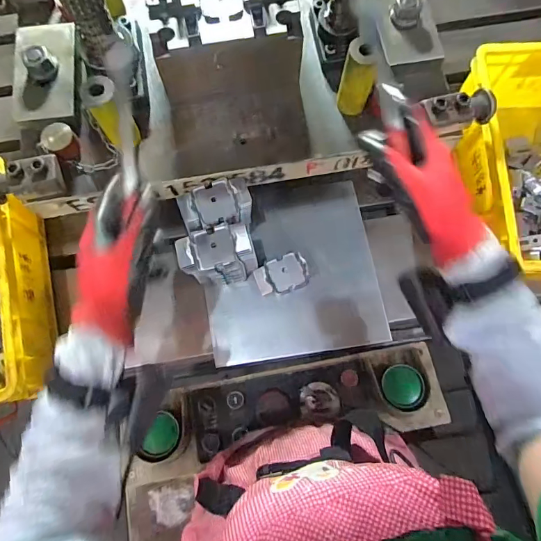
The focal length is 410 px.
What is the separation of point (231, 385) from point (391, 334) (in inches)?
11.38

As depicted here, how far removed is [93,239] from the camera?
0.37 meters

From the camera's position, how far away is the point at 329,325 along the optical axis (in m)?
0.63

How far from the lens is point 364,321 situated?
0.63 m

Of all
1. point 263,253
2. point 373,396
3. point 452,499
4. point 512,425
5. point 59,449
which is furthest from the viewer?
point 373,396

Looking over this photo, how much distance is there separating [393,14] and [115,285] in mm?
523

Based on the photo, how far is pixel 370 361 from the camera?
0.75 meters

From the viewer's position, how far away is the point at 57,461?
333 mm

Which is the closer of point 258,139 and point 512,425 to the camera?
point 512,425

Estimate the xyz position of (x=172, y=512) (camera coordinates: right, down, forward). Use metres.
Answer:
(-0.324, 0.801, 1.360)

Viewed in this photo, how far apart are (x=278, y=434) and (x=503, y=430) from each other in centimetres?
27.2

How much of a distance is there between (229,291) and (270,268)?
74mm

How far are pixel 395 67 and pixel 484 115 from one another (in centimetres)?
13.6

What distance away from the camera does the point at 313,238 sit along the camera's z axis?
0.67 m

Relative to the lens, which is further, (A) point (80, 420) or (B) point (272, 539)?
(A) point (80, 420)

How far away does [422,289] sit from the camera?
41.4 centimetres

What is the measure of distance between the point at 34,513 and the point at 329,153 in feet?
1.61

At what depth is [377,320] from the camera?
0.62m

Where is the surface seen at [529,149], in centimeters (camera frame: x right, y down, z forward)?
(43.2, -20.2, 68.4)

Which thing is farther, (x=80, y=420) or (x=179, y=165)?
(x=179, y=165)

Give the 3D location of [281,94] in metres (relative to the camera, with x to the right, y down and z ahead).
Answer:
(0.015, -0.235, 0.549)

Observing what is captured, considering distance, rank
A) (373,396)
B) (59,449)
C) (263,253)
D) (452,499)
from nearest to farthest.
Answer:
(452,499)
(59,449)
(263,253)
(373,396)

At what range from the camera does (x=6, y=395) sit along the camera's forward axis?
481 millimetres
